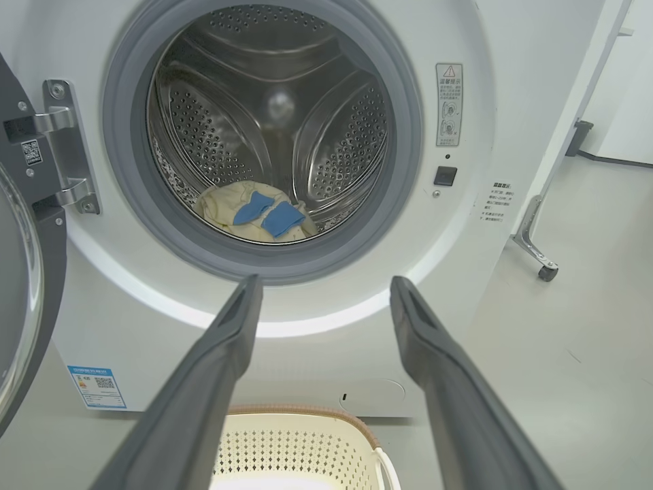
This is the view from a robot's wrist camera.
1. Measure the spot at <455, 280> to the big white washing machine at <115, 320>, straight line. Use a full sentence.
A string stretched from the spot at <455, 280> to the big white washing machine at <115, 320> would measure 17.4 inches.
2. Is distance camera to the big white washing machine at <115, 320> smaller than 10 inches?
No
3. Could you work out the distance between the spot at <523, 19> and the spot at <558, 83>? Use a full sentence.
A straight line from the spot at <523, 19> to the spot at <558, 83> would be 2.8 inches long.
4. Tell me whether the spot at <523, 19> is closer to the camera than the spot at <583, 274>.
Yes
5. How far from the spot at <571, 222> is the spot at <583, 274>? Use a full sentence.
The segment joining the spot at <583, 274> and the spot at <571, 222> has a length of 20.9 inches.
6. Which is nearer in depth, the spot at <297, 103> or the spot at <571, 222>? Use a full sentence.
For the spot at <297, 103> versus the spot at <571, 222>, closer to the camera is the spot at <297, 103>.
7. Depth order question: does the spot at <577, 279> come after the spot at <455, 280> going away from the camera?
Yes
